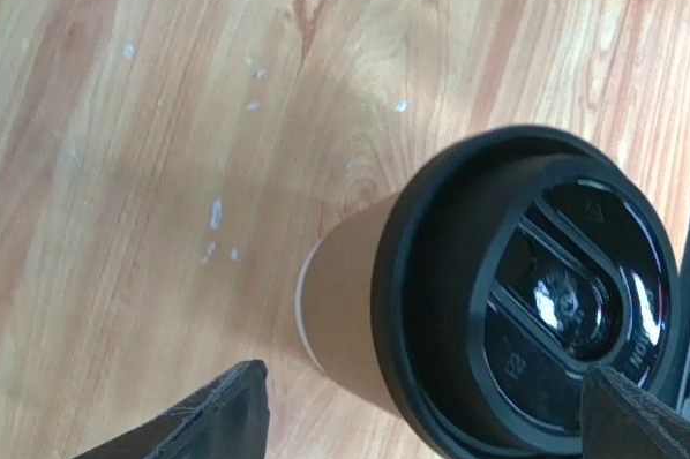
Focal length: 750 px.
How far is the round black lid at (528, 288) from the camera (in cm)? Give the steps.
Physical size ≈ 7.7 cm
Opposite edges: (406, 418), (628, 182)
Size in the image = sqrt((628 - 406)^2 + (418 - 182)^2) = 324 px
Depth = focal length * physical size / size in the image = 750 * 7.7 / 324 = 17.8 cm
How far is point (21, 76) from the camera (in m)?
0.207
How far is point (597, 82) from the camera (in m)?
0.324
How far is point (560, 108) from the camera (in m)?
0.312
